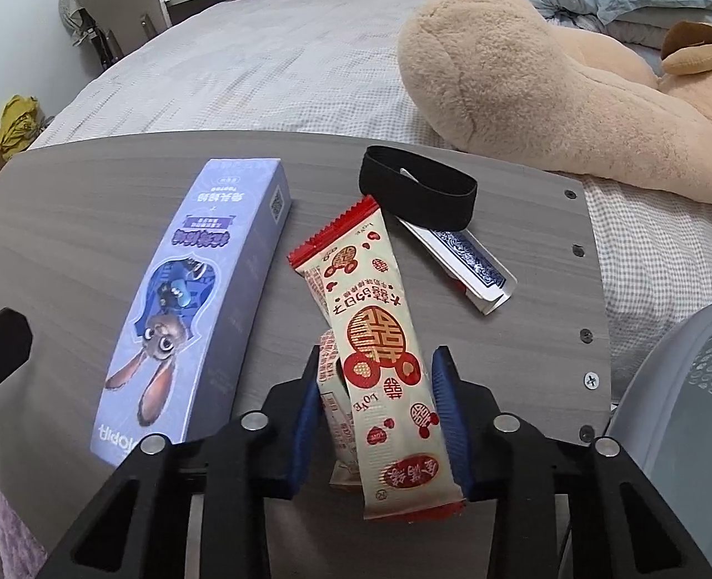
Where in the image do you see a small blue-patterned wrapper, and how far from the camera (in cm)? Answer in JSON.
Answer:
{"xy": [466, 261], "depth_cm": 13.8}

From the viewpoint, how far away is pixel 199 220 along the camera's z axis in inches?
5.44

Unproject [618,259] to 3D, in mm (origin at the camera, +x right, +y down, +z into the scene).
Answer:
(275, -30, 281)

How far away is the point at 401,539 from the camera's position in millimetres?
98

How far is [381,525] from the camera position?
0.101m

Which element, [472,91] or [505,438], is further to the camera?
[472,91]

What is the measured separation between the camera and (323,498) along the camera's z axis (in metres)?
0.108

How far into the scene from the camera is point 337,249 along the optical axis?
14.2cm

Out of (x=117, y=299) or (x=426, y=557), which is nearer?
(x=426, y=557)

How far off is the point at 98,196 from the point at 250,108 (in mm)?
293

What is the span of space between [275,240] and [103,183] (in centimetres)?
19.3

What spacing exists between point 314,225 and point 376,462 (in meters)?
0.120

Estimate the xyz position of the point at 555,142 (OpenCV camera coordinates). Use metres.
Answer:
(0.190, -0.142, 0.266)

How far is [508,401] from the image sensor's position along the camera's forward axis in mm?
121

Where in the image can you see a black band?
[417,186]

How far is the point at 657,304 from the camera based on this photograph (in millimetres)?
265

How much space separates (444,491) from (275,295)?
108mm

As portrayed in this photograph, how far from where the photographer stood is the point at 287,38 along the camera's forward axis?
59.8cm

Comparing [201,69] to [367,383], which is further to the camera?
[201,69]

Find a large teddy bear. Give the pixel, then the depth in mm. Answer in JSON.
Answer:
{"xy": [571, 84], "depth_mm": 234}
